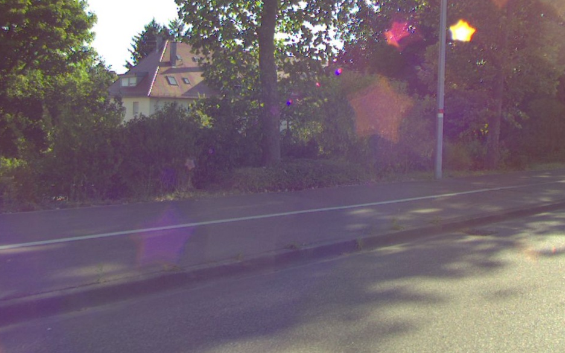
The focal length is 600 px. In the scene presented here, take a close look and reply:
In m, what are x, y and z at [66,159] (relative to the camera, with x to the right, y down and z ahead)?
(-3.94, -0.28, 10.61)

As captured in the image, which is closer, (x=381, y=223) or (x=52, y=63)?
(x=381, y=223)

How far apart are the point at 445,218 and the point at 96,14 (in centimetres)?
2567

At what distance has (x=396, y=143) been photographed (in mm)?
17474

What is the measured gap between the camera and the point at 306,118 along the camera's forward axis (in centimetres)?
1393

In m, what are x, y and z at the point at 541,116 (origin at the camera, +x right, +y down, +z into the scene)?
(10.55, -2.41, 25.49)

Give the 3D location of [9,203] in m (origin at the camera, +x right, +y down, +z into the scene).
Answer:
(-4.00, 0.38, 8.51)

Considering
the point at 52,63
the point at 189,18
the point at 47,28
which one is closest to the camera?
the point at 189,18

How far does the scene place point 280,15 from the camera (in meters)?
13.6

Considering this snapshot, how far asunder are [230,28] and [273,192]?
3652 millimetres

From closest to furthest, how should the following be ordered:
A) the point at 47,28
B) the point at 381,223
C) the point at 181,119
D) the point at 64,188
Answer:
the point at 381,223
the point at 64,188
the point at 181,119
the point at 47,28

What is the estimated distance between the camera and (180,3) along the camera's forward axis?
41.3ft

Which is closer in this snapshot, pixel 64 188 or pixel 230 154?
pixel 64 188

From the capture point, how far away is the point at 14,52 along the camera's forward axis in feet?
88.6

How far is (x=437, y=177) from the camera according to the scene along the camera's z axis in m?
15.4

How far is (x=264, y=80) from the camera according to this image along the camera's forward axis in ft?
41.8

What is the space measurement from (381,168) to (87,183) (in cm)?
916

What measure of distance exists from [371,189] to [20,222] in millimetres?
7165

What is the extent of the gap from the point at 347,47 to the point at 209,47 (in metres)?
33.3

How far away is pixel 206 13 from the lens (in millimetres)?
12416

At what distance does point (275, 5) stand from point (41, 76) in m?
18.6

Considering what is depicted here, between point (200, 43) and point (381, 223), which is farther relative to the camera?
point (200, 43)

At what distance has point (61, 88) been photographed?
2847 centimetres
